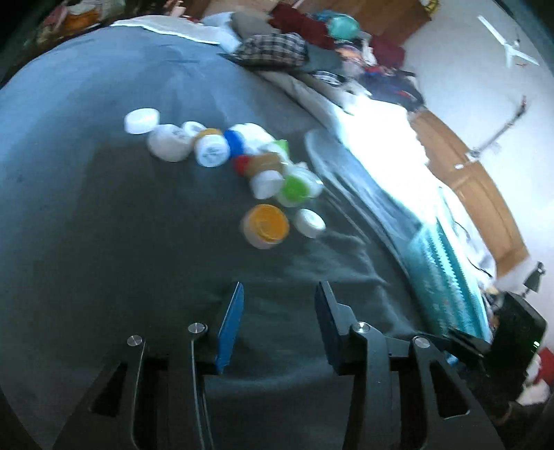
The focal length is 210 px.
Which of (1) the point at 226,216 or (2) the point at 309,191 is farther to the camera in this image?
(2) the point at 309,191

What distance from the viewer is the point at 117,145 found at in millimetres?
134

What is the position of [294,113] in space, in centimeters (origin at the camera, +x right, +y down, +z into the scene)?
(4.3, -30.2, 47.0)

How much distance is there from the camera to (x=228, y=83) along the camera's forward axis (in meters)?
0.350

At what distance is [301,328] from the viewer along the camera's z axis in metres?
0.147

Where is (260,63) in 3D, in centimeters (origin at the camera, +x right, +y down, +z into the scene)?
(-5.5, -54.1, 51.3)

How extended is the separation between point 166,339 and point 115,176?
0.121 meters

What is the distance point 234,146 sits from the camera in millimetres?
201

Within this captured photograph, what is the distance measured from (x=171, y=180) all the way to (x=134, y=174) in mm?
32

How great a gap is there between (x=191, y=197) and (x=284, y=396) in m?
0.159

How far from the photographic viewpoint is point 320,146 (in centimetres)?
42.4

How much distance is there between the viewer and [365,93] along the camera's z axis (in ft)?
2.744

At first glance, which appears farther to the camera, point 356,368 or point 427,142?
point 427,142

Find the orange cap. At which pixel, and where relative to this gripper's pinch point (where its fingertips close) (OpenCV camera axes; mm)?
[266,225], offset (-9, -42, 45)

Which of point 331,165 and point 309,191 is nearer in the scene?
point 309,191

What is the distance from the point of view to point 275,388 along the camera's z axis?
0.352 ft

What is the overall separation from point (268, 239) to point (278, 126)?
0.902 feet

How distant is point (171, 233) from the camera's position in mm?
130
